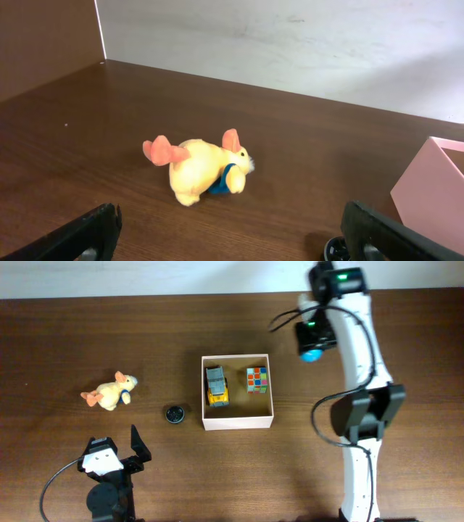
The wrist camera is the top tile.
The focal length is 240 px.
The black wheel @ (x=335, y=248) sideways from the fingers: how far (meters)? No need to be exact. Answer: 0.10 meters right, more or less.
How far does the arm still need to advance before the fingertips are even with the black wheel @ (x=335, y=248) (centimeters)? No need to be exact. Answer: It's 9 centimeters.
